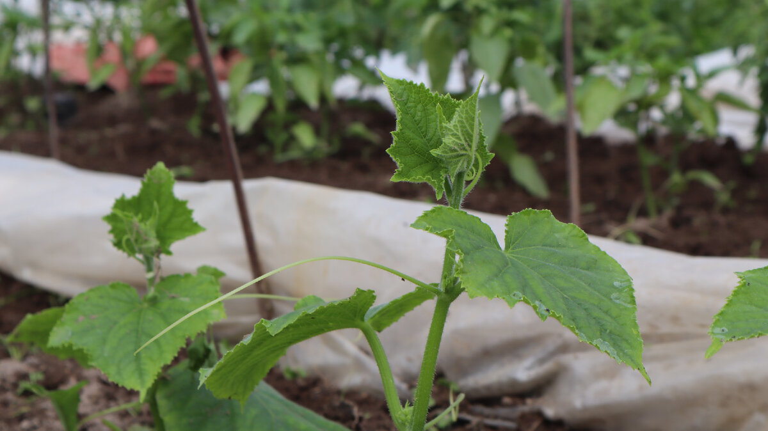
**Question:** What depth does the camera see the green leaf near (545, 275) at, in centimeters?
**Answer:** 46.5 centimeters

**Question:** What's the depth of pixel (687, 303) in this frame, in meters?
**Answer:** 0.677 meters

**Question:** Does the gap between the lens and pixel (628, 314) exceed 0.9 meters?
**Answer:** nope

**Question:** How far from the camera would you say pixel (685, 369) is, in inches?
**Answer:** 26.7 inches

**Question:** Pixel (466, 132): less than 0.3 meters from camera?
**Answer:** nope

